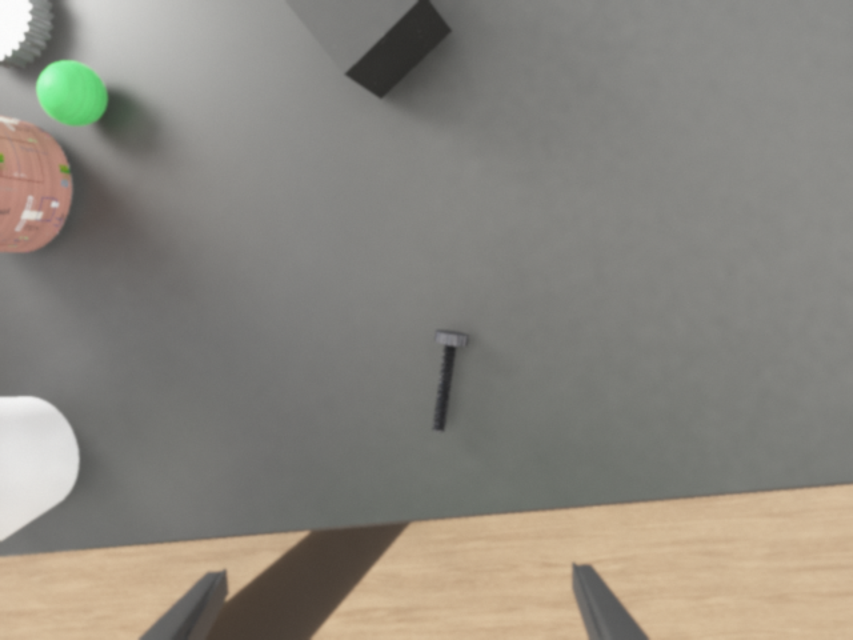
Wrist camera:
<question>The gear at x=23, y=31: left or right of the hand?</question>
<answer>Left.</answer>
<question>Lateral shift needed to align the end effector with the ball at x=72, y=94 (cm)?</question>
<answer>Left: 16.1cm.</answer>
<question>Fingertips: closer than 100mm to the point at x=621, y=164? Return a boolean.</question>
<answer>False</answer>
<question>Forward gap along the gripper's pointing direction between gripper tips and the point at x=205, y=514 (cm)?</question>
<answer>20.1cm.</answer>
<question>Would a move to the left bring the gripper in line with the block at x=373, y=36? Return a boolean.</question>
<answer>True</answer>
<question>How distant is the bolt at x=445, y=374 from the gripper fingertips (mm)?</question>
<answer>168mm.</answer>
